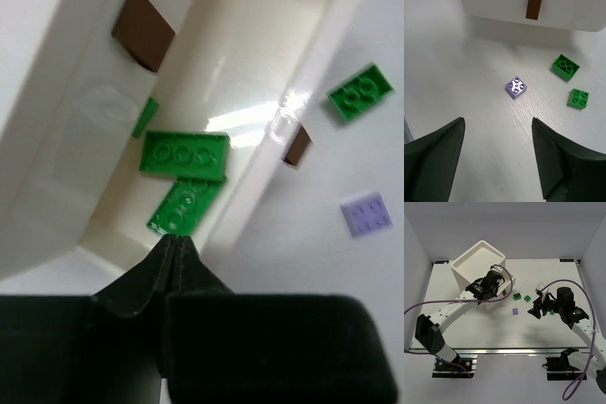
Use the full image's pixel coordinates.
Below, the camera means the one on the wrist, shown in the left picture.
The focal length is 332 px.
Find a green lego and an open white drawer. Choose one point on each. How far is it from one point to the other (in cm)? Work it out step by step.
Green lego: at (185, 206), depth ≈ 24.1 cm
Open white drawer: at (262, 76), depth ≈ 24.5 cm
Gap across the image ≈ 11.3 cm
Depth gap = 24.5 - 24.1 = 0.4 cm
Straight-line distance = √(gap across the image² + depth gap²) = √(11.3² + 0.4²) = 11.3 cm
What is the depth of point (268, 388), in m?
0.029
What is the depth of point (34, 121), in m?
0.111
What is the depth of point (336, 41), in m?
0.176
